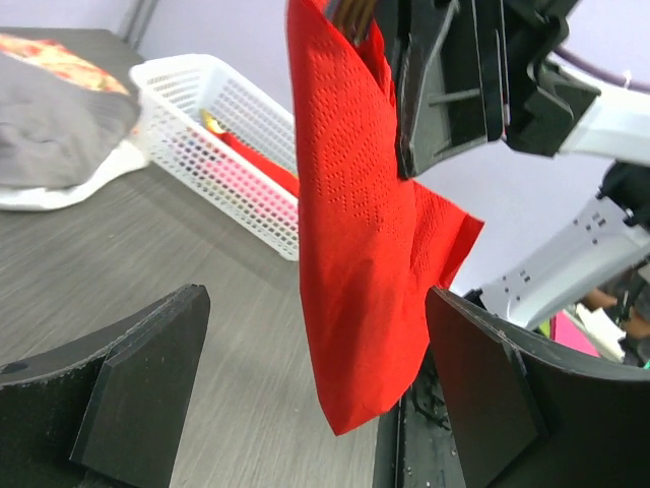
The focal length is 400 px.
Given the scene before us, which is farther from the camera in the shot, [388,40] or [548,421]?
[388,40]

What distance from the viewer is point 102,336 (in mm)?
93

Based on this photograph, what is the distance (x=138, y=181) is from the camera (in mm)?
502

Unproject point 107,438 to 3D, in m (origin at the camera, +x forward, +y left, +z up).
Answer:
(0.078, 0.043, -0.038)

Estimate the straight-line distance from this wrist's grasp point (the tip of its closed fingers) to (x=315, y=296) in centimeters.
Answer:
0.6

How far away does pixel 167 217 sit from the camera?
19.31 inches

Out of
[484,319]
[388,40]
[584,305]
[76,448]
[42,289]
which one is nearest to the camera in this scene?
[76,448]

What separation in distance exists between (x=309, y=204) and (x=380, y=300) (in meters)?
0.049

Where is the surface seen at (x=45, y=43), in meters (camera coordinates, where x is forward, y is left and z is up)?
(0.517, 0.368, 0.266)

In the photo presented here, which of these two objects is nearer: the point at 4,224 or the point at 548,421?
the point at 548,421

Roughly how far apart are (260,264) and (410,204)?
1.357ft

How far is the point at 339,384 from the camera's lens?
16.7cm

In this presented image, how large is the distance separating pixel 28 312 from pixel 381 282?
0.311 meters

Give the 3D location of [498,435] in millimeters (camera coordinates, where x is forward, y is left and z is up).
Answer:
(90, -39, -43)

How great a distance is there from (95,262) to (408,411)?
40.9 centimetres

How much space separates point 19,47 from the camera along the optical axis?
0.476 m

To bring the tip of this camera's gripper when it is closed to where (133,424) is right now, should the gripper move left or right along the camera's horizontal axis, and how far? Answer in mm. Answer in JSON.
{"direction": "left", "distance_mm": 40}

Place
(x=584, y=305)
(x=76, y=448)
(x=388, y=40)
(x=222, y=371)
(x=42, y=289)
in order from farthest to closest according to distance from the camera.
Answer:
(x=584, y=305)
(x=222, y=371)
(x=42, y=289)
(x=388, y=40)
(x=76, y=448)

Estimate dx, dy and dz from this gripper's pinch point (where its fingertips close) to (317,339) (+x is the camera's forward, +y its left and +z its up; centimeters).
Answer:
(0.6, 0.0, -1.8)

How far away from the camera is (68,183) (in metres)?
0.401

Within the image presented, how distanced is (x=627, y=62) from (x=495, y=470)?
0.800 metres

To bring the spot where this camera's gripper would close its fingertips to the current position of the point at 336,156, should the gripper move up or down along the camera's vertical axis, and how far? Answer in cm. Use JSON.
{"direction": "up", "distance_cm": 4.5}

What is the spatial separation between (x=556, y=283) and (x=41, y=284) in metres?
0.548

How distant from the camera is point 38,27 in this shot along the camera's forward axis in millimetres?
597

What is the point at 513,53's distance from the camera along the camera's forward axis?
266mm

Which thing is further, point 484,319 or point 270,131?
point 270,131

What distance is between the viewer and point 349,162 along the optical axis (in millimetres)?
122
